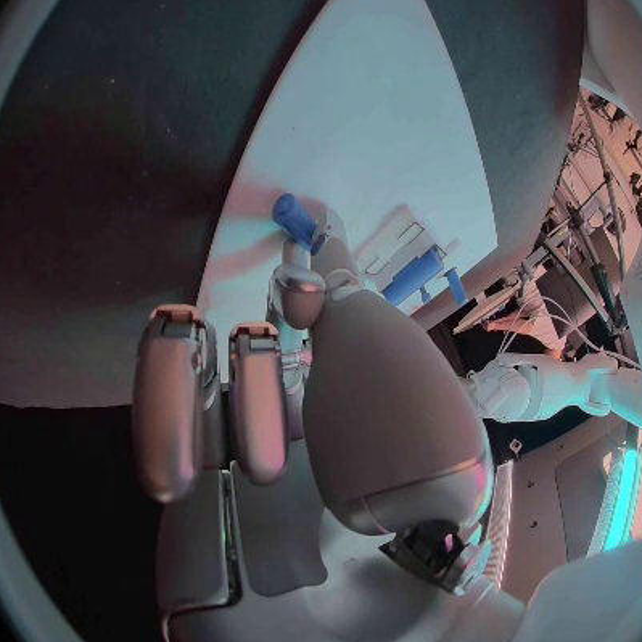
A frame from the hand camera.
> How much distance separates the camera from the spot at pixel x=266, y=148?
3.3 inches
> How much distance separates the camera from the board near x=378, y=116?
3.3 inches
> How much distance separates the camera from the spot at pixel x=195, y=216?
3.8 inches
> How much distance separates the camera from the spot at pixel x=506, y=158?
5.0 inches
